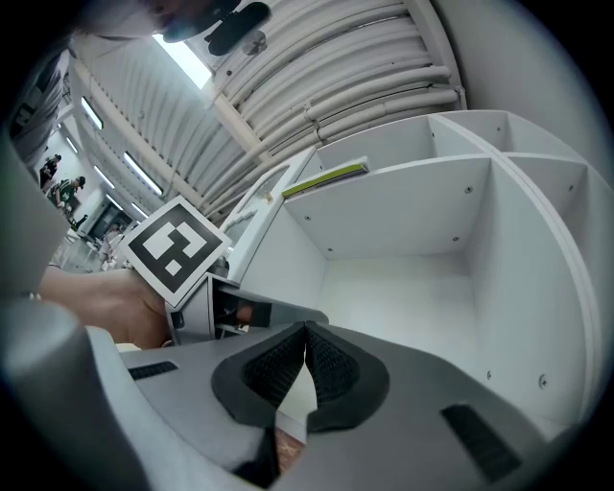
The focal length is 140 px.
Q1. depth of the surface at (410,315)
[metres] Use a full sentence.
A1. The z-distance from the camera to the surface at (410,315) is 0.257 m.

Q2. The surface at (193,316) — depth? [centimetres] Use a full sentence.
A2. The distance from the camera to the surface at (193,316) is 7.6 cm.

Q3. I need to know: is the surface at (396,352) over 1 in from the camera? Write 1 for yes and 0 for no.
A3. 1

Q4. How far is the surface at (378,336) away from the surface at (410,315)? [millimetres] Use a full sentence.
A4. The vector from the surface at (378,336) to the surface at (410,315) has a length of 82 mm.

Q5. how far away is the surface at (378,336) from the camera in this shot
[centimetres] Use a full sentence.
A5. The surface at (378,336) has a depth from the camera of 26.8 cm.

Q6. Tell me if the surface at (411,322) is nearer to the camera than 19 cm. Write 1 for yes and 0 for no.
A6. 0

